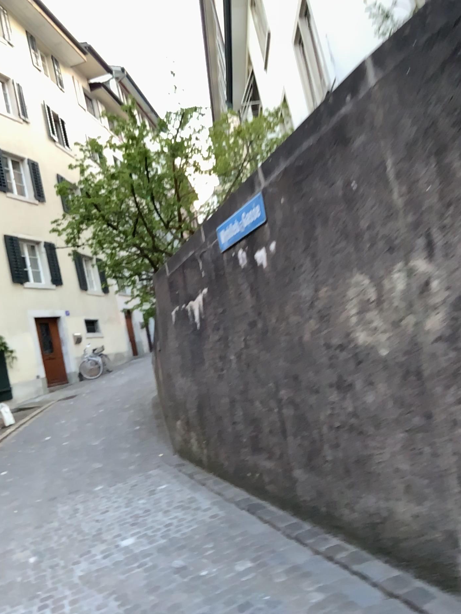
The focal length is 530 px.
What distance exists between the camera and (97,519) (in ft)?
14.6

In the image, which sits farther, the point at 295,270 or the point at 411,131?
the point at 295,270

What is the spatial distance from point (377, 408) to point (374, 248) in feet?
2.62

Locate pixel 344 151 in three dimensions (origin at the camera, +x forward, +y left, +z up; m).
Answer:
(2.73, -0.59, 0.80)

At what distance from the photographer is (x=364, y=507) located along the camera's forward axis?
9.27ft

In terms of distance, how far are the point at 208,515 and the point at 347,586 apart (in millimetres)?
1570

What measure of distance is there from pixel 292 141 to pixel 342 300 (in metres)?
1.03

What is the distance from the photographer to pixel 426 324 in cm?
231

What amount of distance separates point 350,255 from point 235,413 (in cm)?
200

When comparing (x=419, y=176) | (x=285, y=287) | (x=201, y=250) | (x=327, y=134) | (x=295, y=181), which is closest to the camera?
(x=419, y=176)

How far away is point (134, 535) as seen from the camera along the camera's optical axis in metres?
3.95

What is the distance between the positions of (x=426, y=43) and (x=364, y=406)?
5.60ft

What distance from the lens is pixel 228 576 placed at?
2.95 meters

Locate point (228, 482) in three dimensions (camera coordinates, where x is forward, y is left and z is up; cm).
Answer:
(459, 2, -151)

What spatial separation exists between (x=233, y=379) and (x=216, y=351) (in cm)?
39

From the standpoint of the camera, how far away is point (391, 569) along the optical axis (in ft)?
8.54

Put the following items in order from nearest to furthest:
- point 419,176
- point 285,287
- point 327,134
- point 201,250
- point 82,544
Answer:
point 419,176 < point 327,134 < point 285,287 < point 82,544 < point 201,250

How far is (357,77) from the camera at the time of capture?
260 centimetres

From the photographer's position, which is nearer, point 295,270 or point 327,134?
point 327,134

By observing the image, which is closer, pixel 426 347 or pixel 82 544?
pixel 426 347

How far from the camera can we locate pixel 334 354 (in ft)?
9.77

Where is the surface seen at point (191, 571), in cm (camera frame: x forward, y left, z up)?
(312, 23, -155)

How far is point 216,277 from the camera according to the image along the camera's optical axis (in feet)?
15.0
